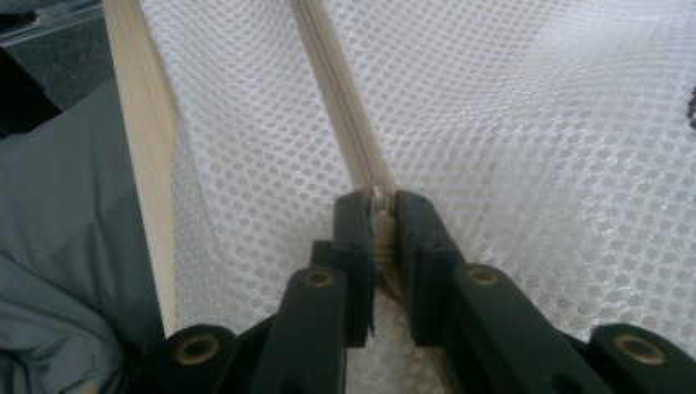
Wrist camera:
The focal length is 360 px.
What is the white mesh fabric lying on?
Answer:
a light wooden surface
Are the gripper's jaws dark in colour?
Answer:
yes
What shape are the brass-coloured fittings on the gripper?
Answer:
round, like rings
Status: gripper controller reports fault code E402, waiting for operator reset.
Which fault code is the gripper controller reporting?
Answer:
E402
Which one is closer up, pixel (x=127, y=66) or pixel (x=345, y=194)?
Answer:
pixel (x=345, y=194)
